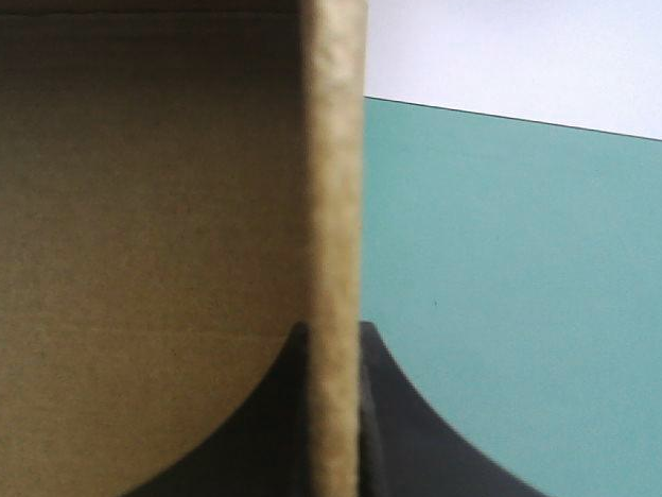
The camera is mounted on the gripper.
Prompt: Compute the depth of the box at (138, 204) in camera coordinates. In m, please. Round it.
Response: About 0.17 meters.

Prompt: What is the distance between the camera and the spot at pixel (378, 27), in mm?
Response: Looks like 565 millimeters.

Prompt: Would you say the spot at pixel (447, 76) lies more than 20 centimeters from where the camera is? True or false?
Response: True

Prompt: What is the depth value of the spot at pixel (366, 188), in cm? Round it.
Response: About 51 centimeters.

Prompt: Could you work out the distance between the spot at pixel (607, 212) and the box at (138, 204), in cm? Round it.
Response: 43 centimeters or so.

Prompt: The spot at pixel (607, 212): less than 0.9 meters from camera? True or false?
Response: True

